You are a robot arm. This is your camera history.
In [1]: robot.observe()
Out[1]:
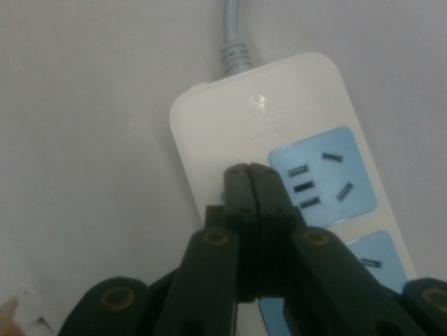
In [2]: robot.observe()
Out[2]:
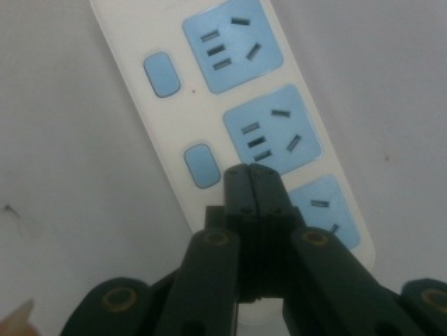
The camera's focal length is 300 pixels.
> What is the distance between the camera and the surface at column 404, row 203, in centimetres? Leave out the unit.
17
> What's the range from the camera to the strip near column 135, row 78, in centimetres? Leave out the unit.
13
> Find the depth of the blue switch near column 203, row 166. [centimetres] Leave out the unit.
13
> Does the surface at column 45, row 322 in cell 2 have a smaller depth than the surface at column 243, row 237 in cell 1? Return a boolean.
False
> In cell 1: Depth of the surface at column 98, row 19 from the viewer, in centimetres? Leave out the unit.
15
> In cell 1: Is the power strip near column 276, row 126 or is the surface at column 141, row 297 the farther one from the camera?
power strip near column 276, row 126
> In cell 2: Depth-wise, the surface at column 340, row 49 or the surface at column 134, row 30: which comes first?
surface at column 134, row 30
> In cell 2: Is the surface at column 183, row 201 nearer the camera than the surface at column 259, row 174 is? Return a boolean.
False
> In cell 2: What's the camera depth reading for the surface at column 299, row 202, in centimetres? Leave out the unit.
13
